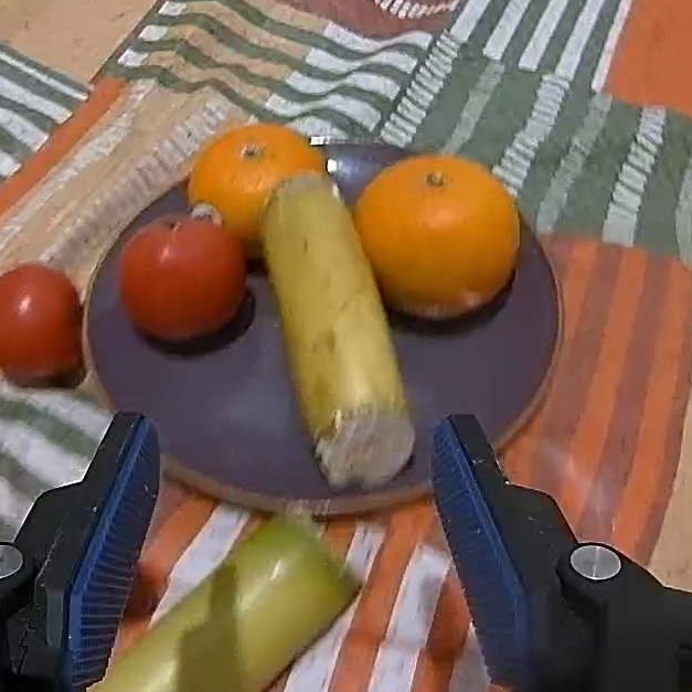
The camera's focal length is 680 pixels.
In a frame centered on the red round fruit at [184, 275] with image x pointing right, is the x coordinate of the yellow cob at [333, 331] negative or positive?

positive

After exchanging the two side halves of this picture, would the right half contain the red round fruit at [184, 275]?

yes

